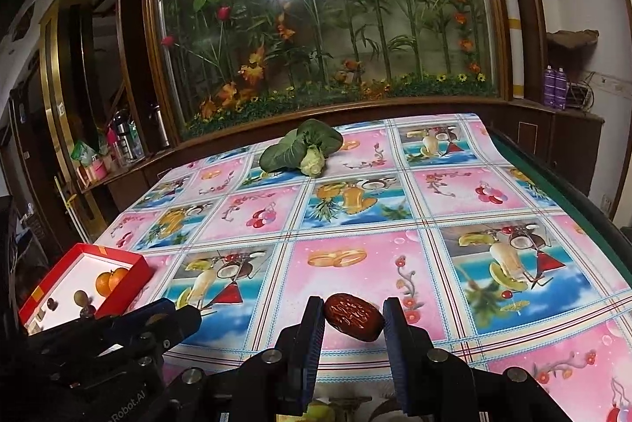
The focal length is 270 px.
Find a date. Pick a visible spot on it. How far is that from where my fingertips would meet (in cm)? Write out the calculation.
Where the fingertips would meet: at (353, 308), depth ≈ 12.9 cm
Date: at (354, 323), depth ≈ 11.3 cm
Ahead = object depth - fingertip depth = 11.3 - 12.9 = -1.6 cm
Right of the fingertips ≈ 0.0 cm
Down from the fingertips ≈ 0.2 cm
Straight-line distance = sqrt(ahead^2 + right^2 + down^2) = sqrt((-1.6)^2 + 0.0^2 + 0.2^2) = 1.6 cm
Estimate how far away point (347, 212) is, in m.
0.31
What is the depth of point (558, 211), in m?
0.26
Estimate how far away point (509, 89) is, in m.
1.06
